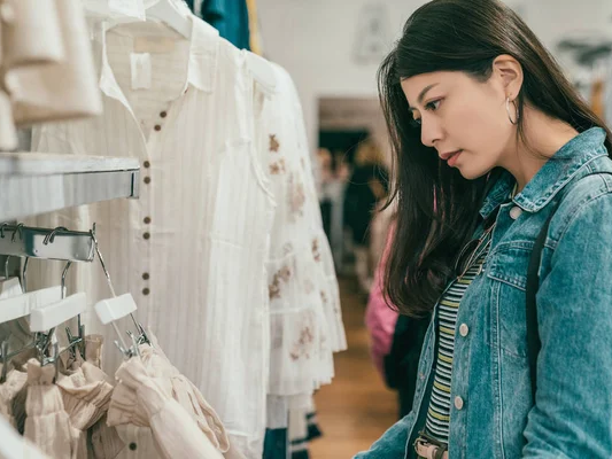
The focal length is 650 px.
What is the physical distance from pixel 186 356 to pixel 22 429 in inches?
20.6

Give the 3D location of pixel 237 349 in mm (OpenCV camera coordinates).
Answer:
(-159, 277, 1495)

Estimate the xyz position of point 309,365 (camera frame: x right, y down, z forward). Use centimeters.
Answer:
(1, 39, 184)

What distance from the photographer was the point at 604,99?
4.18 metres

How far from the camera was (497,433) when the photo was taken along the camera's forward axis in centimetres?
103

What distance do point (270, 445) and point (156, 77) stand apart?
3.70ft

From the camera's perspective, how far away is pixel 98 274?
4.83 ft

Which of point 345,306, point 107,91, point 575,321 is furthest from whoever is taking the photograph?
point 345,306

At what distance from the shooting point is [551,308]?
0.92m

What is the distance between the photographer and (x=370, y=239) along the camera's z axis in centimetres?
563

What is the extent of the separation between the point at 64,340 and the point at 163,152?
1.53 feet

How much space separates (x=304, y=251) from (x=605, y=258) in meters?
1.06

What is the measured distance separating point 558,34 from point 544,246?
6.18 meters

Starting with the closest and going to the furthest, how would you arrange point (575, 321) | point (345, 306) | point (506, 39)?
1. point (575, 321)
2. point (506, 39)
3. point (345, 306)

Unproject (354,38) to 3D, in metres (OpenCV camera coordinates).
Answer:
(0.49, -1.94, 6.56)

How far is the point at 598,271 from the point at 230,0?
60.1 inches

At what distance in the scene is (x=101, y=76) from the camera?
135cm

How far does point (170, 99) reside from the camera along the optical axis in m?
1.48

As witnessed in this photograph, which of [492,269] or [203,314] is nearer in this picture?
[492,269]

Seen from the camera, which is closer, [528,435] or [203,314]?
[528,435]

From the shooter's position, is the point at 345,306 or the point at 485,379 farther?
the point at 345,306

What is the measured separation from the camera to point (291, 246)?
1.85 meters

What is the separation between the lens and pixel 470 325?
1.07m
